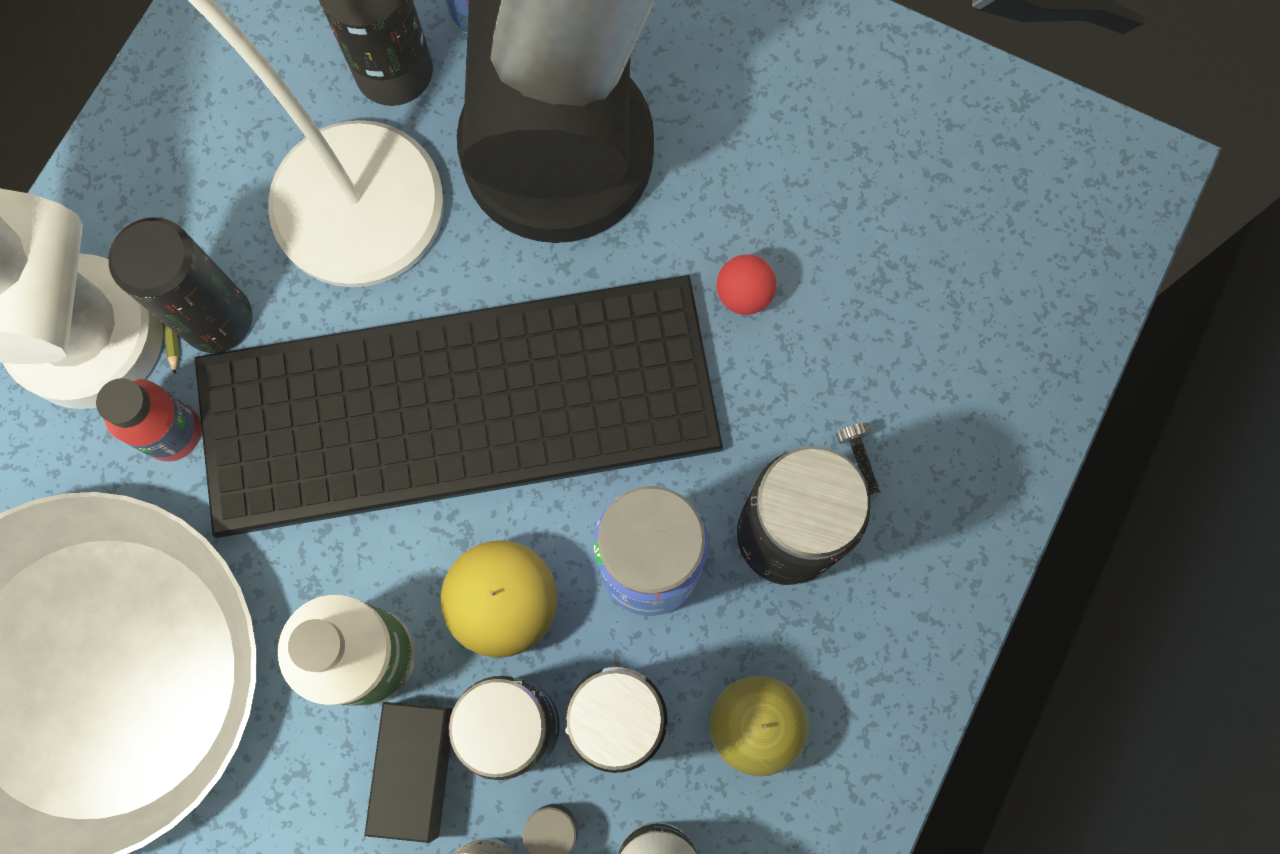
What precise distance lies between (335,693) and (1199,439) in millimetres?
612

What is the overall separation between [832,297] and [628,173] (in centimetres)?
17.3

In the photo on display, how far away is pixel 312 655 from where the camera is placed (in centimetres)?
73.3

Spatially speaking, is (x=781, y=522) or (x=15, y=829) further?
(x=15, y=829)

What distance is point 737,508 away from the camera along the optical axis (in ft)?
2.951

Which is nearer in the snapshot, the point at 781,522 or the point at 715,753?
the point at 781,522

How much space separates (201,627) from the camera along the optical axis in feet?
2.880

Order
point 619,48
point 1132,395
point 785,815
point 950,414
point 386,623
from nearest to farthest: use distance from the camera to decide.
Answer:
point 619,48 < point 386,623 < point 785,815 < point 950,414 < point 1132,395

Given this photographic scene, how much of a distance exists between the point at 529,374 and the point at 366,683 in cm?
24.8

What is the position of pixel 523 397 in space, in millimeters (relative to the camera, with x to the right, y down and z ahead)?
(-82, -21, 900)

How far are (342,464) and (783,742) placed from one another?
353 mm

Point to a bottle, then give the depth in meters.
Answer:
(149,418), 0.837 meters

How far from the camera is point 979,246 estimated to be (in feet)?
3.090

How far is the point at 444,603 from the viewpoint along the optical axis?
83.3cm

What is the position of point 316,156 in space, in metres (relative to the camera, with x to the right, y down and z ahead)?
(-0.237, -0.198, 0.939)

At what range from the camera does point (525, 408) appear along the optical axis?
898 mm

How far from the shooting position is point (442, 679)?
874mm

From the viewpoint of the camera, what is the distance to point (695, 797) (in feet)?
2.811
